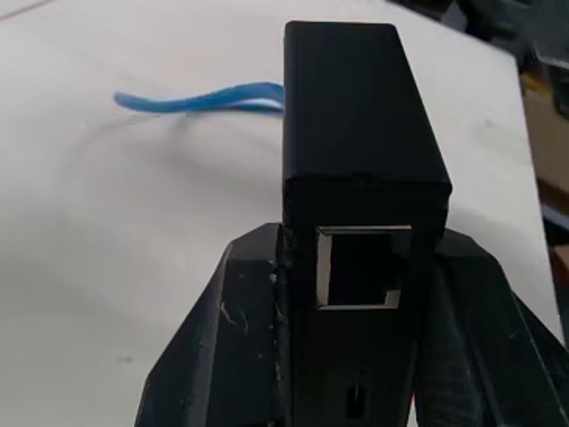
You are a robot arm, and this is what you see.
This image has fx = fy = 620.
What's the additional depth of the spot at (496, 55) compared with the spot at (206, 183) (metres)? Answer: 0.348
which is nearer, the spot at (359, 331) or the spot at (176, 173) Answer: spot at (359, 331)
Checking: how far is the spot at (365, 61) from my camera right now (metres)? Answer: 0.099
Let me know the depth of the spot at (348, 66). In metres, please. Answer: 0.098
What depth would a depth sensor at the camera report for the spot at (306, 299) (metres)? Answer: 0.082
